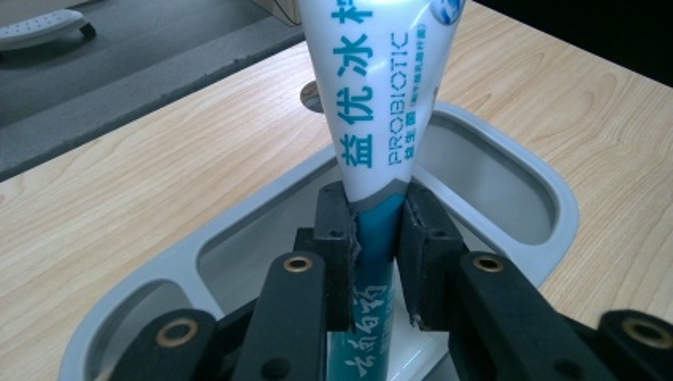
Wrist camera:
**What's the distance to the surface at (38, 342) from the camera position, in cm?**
19.2

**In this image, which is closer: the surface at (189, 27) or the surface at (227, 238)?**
surface at (227, 238)

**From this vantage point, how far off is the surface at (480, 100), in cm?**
30.7

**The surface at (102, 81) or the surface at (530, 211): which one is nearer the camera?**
surface at (530, 211)

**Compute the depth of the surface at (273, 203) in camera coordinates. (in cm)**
11.4

